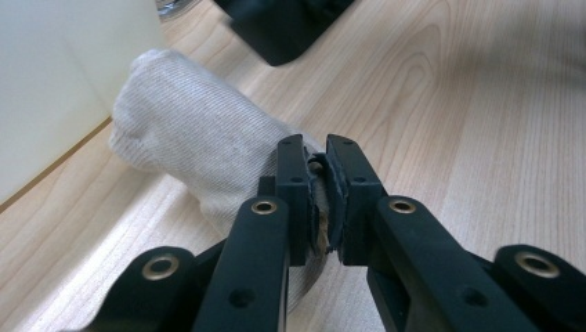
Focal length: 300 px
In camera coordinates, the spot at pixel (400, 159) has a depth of 15 cm.
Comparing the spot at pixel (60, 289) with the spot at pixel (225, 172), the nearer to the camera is the spot at pixel (225, 172).
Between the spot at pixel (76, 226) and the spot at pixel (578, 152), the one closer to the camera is the spot at pixel (76, 226).
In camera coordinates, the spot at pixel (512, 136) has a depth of 16 cm.
